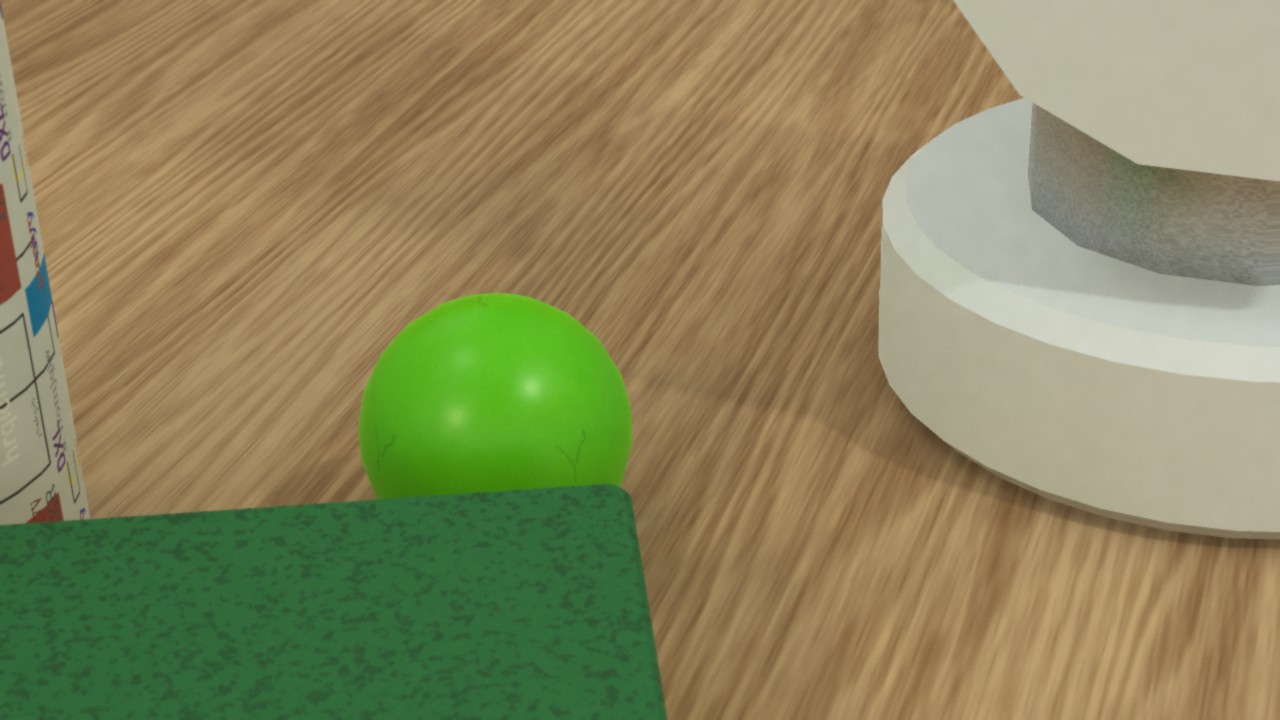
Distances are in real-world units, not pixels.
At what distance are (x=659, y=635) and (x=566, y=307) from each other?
0.113 m

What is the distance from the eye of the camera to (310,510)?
11.47 inches

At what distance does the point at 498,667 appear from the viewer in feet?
0.848

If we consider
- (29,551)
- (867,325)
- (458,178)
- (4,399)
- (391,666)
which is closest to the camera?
(391,666)

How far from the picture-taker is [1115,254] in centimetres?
35.3

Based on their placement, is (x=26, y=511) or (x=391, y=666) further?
(x=26, y=511)

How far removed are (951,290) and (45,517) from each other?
14.9 centimetres

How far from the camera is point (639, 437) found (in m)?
0.375

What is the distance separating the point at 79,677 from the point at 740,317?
186 millimetres

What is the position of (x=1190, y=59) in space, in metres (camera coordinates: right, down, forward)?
(0.082, -0.045, 0.315)

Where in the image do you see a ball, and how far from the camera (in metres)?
[493, 403], 0.314 metres

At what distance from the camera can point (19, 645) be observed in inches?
10.44

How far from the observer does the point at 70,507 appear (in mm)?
327

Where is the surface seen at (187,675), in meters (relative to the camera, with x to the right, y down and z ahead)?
(-0.055, 0.039, 0.259)

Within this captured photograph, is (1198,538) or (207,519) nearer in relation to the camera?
(207,519)

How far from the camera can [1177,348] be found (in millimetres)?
328

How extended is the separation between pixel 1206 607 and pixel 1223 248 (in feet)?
0.194

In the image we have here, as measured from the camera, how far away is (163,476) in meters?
0.367
